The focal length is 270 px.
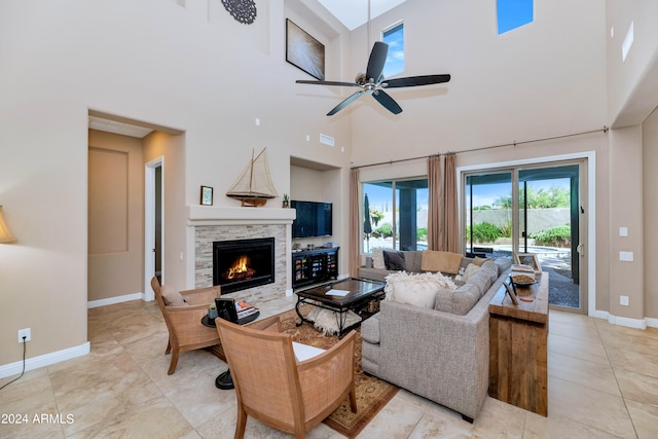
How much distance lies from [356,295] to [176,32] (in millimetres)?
4457

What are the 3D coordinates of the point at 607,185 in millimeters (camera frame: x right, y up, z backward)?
(4069, 496, -3975)

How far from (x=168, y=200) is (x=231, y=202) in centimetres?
100

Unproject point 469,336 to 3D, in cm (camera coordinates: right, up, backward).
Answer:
(101, -84, -195)

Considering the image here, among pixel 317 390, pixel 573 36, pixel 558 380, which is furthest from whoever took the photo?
pixel 573 36

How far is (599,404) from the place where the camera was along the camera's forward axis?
86.2 inches

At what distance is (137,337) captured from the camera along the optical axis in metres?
3.44

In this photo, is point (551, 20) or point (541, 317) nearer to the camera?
point (541, 317)

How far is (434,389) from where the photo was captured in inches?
83.3

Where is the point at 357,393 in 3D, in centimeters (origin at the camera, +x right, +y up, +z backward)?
(24, -149, -232)

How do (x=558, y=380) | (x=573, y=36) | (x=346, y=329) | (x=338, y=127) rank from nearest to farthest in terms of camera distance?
(x=558, y=380), (x=346, y=329), (x=573, y=36), (x=338, y=127)

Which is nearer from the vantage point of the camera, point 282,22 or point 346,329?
point 346,329

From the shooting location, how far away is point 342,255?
22.1 ft

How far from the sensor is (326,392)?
1.75m

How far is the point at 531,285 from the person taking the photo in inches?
109

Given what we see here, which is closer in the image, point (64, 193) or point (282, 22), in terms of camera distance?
point (64, 193)

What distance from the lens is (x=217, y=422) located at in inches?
79.1

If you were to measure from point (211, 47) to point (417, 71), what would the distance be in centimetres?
410

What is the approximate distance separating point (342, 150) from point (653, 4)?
200 inches

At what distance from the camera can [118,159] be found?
4.87m

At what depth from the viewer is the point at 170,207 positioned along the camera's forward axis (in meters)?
4.34

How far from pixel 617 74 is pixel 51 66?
6554 millimetres

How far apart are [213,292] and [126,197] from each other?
3.02 metres
